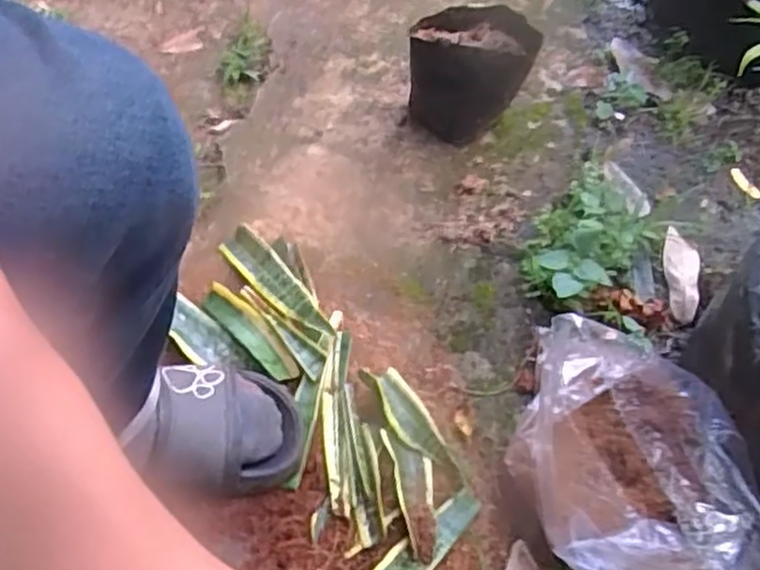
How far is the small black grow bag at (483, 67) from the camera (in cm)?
94.3
